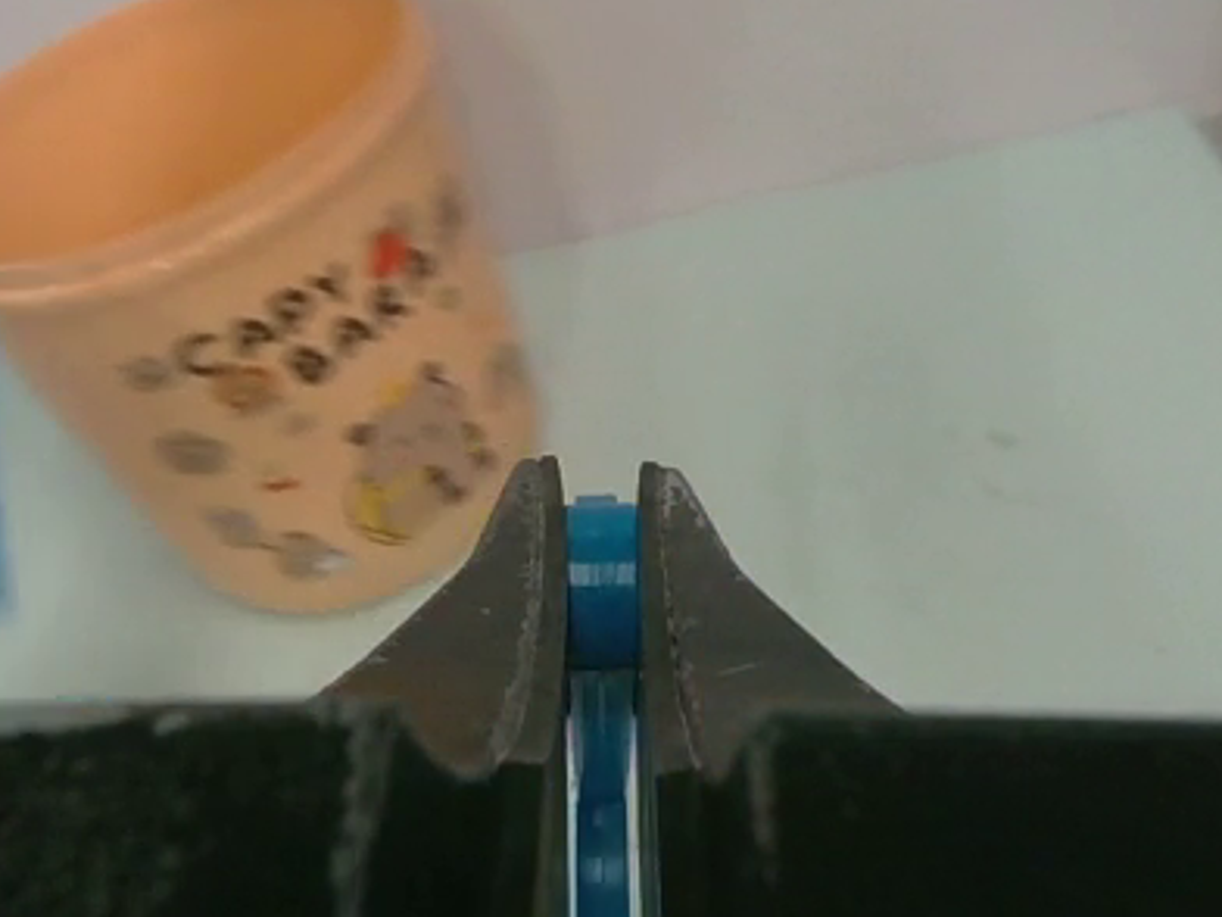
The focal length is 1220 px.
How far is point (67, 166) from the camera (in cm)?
59.7
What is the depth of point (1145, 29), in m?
0.689
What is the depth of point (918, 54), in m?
0.695
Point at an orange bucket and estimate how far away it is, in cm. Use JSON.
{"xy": [201, 213], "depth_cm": 42.7}
